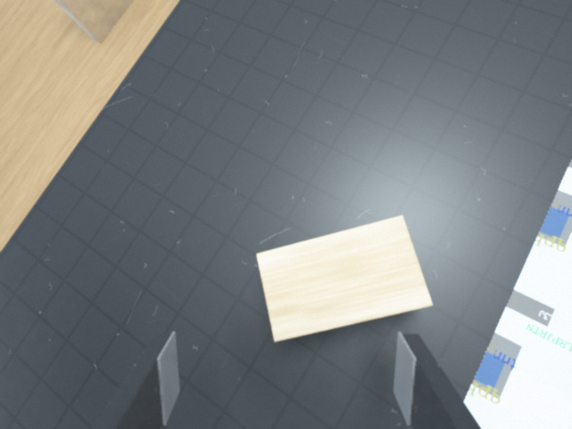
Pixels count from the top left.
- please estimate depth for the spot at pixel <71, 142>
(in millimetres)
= 1349
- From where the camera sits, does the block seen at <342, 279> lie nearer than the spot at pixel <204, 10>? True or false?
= True.
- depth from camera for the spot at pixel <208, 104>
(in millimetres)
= 203
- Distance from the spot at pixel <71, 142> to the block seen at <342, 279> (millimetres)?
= 1514
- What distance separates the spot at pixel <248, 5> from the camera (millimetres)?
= 214
